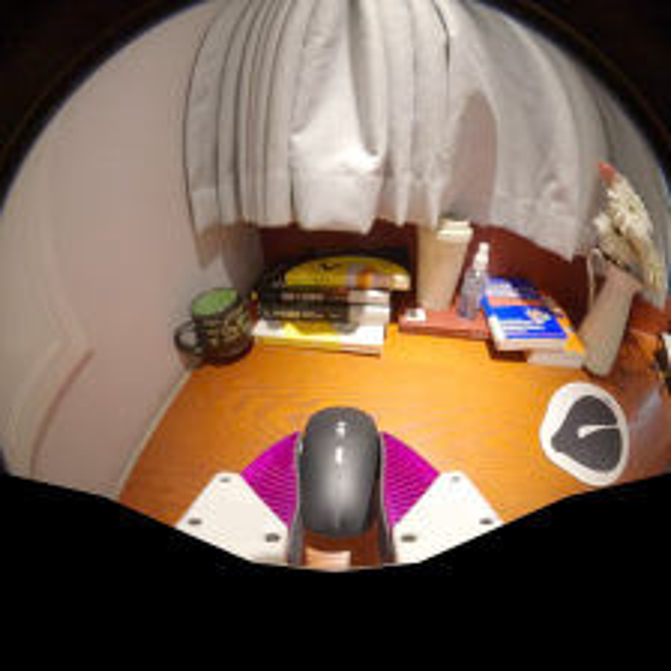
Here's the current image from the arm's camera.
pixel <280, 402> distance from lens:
338 mm
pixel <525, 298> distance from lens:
414 mm
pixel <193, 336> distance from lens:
387 mm
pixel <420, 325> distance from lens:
420 mm
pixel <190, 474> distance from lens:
247 mm
